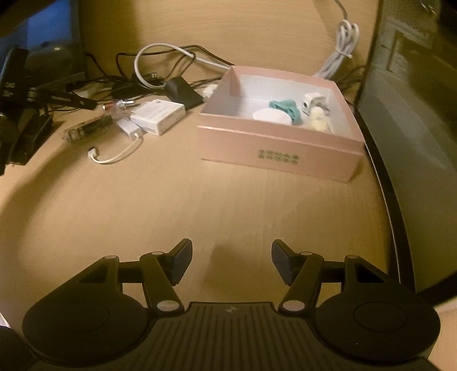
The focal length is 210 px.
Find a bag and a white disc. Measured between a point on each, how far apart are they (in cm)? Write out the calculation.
Bag: pixel (86, 128), depth ≈ 31.3 cm
White disc: pixel (270, 116), depth ≈ 26.7 cm
Offset across the image ≈ 31.5 cm
Depth offset = 31.3 − 26.7 = 4.6 cm
Distance = √(offset across the image² + depth offset²) = √(31.5² + 4.6²) = 31.8 cm
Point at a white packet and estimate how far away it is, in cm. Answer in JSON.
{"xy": [158, 114], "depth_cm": 30.3}
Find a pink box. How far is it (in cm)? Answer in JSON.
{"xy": [280, 148], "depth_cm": 22.8}
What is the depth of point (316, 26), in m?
0.276
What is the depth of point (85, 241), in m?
0.196
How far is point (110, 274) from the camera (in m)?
0.069
